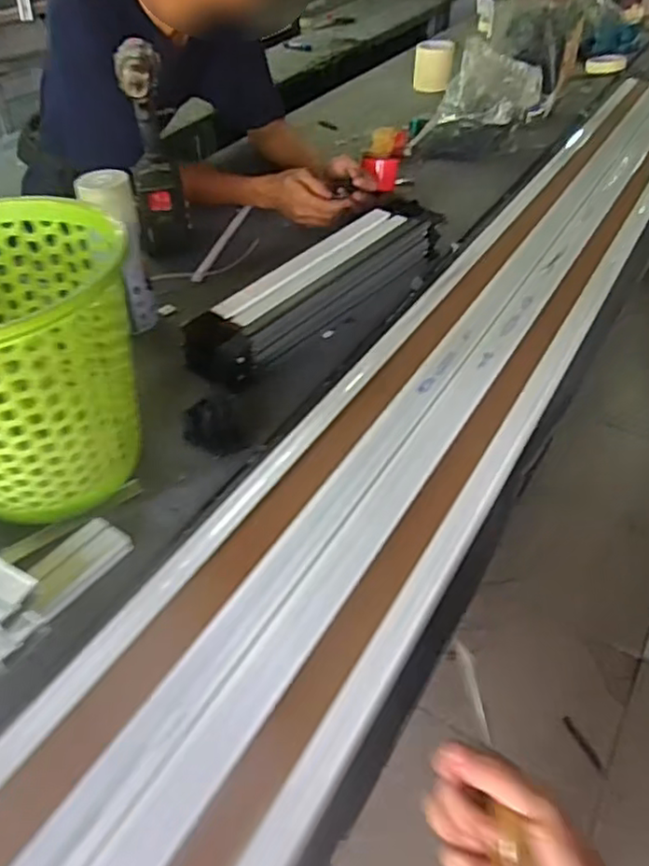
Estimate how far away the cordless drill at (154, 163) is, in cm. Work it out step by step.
Opposite edges: (133, 37), (170, 255)
Real size ≈ 33.2 cm
Size in pixels = √((170 - 133)² + (255 - 37)²) = 221 px
Focal length ≈ 620 px
Depth = focal length × real size / size in pixels = 620 × 33.2 / 221 = 93.1 cm
